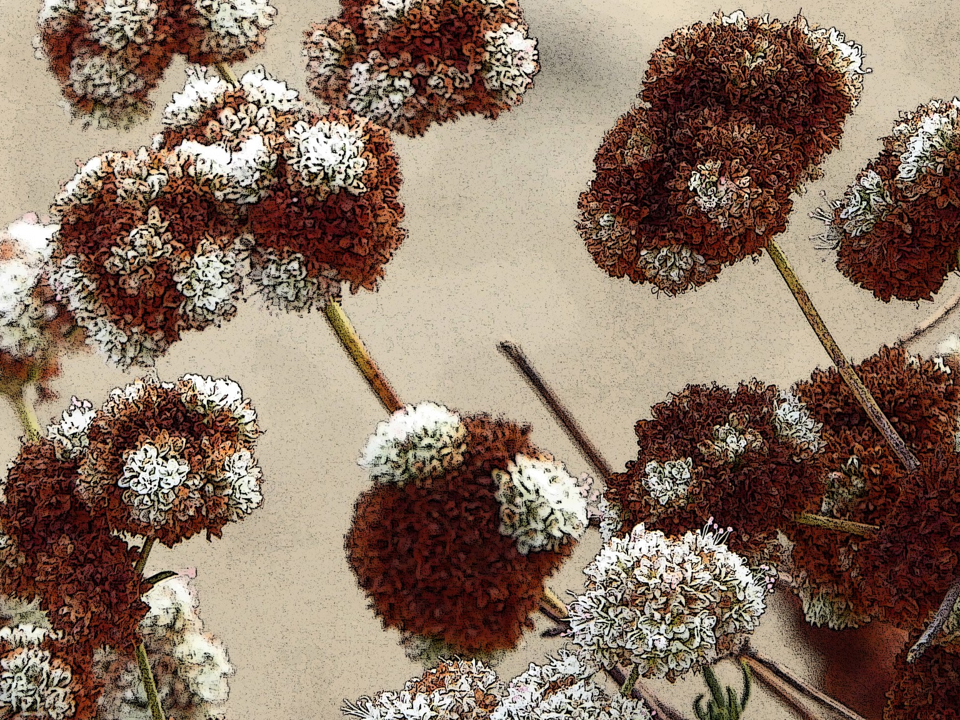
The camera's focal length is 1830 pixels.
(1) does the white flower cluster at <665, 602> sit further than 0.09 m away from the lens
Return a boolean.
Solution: True
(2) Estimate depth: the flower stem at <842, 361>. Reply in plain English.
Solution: The camera sees the flower stem at <842, 361> at a depth of 0.233 m.
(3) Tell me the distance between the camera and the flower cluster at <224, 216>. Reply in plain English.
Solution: In this image, the depth of the flower cluster at <224, 216> is roughly 0.230 m.
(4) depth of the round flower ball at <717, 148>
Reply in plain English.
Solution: From the lens, the round flower ball at <717, 148> is about 0.223 m away.
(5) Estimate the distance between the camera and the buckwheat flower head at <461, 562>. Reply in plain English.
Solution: The buckwheat flower head at <461, 562> lies at roughly 0.225 m from the camera.
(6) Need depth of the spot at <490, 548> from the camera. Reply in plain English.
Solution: Along the camera's viewing axis, the spot at <490, 548> is 0.225 m out.
